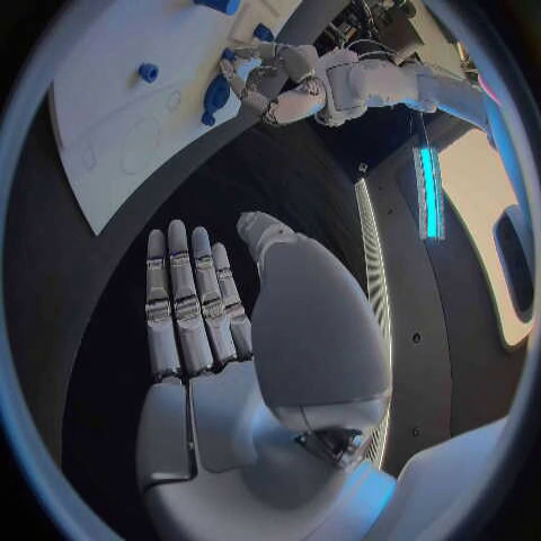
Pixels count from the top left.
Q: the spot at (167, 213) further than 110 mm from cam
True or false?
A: True.
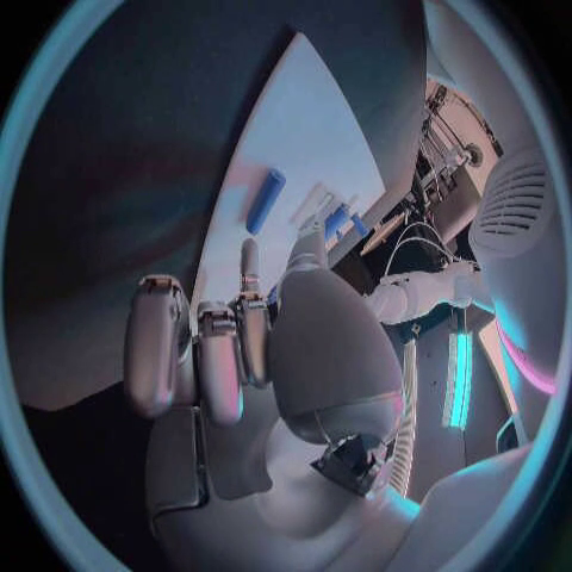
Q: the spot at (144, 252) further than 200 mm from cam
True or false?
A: False.
